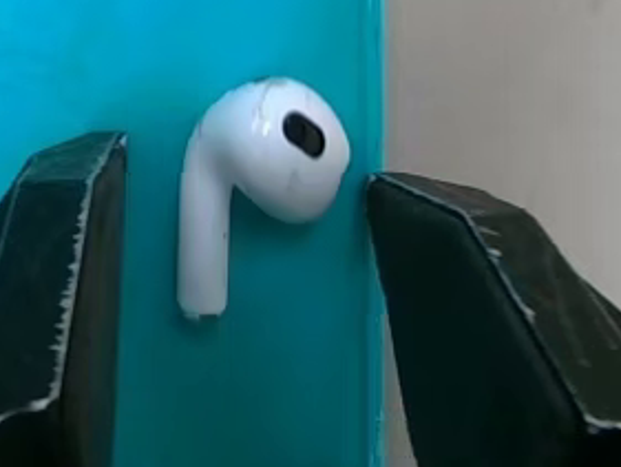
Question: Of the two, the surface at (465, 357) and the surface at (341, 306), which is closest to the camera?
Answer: surface at (465, 357)

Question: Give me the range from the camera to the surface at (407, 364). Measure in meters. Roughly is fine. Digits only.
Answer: 0.09

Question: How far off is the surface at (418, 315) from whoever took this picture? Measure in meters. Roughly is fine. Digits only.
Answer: 0.09

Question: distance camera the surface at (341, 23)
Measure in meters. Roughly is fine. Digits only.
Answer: 0.10

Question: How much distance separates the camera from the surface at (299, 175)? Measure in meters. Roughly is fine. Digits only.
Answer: 0.10

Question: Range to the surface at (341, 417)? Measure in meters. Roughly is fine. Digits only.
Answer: 0.12

